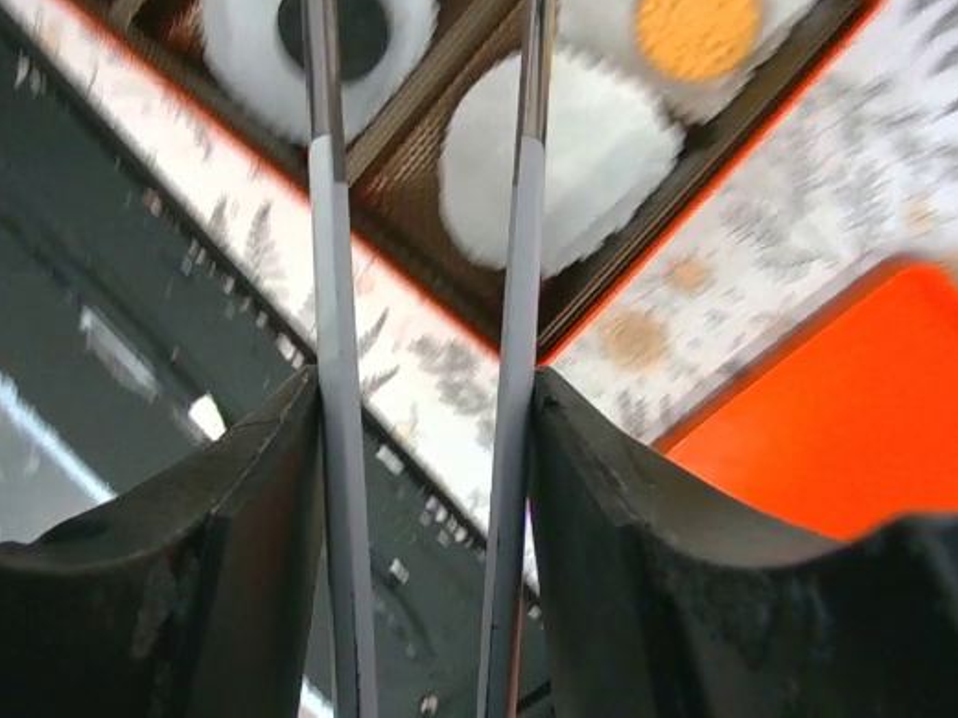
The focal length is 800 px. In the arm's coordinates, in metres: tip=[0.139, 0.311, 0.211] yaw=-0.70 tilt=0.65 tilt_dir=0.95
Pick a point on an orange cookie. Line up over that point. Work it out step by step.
Orange cookie: at (697, 8)
Going straight down, the gripper lands at: (460, 223)
Gap right in the picture: about 0.094 m
Gap up in the picture: about 0.087 m
Picture right, in the arm's axes = (cos(yaw), sin(yaw)) = (cos(-0.70), sin(-0.70)) = (0.765, -0.644)
Picture up, in the arm's axes = (-sin(yaw), cos(yaw)) = (0.644, 0.765)
Move = gap right * picture right + gap up * picture up = 0.094 * (0.765, -0.644) + 0.087 * (0.644, 0.765) = (0.128, 0.006) m
Goal = tip + move = (0.139, 0.311) + (0.128, 0.006) = (0.267, 0.317) m
Length of the move = sqrt(0.128^2 + 0.006^2) = 0.128 m
Lined up before the move (within 0.02 m)? 0.128 >= 0.02, so no
